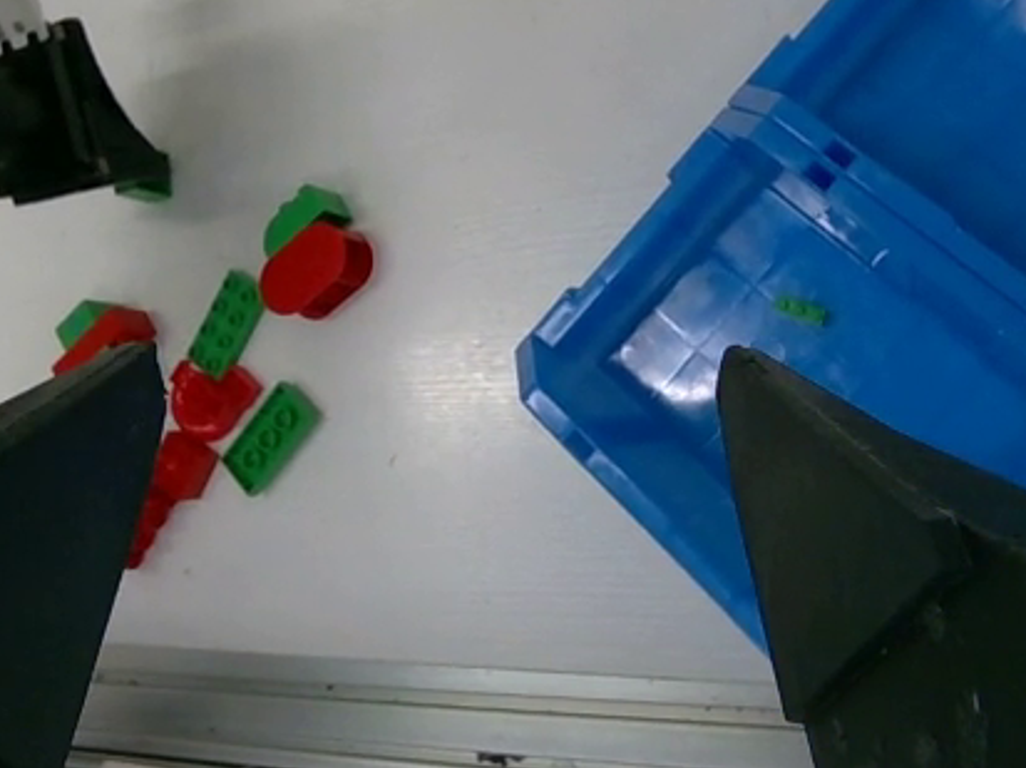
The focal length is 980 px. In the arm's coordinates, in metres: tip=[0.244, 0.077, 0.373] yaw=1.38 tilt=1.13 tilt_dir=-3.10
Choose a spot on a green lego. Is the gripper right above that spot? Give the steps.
Green lego: pixel (284, 423)
Where the gripper would land: (800, 420)
Gap right in the picture ≈ -0.289 m
Gap up in the picture ≈ 0.001 m
Picture right, in the arm's axes = (cos(yaw), sin(yaw)) = (cos(1.38), sin(1.38)) = (0.190, 0.982)
Picture up, in the arm's axes = (-sin(yaw), cos(yaw)) = (-0.982, 0.190)
Move = gap right × picture right + gap up × picture up = -0.289 × (0.190, 0.982) + 0.001 × (-0.982, 0.190) = (-0.056, -0.284) m
Target = tip + move = (0.244, 0.077) + (-0.056, -0.284) = (0.188, -0.207) m
Distance to move = √((-0.056)² + (-0.284)²) = 0.289 m
Lined up (within 0.02 m)? 0.289 ≥ 0.02, so no
